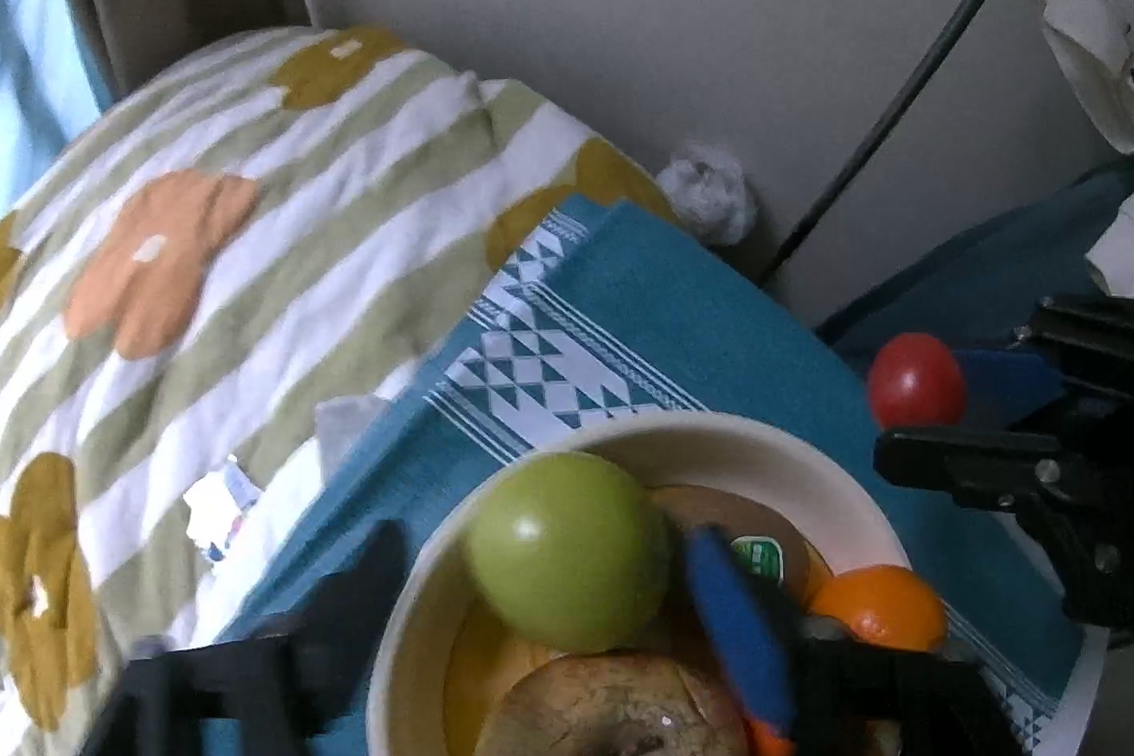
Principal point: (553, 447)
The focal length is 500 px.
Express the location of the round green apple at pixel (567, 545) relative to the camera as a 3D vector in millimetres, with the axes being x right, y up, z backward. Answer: (2, -32, -110)
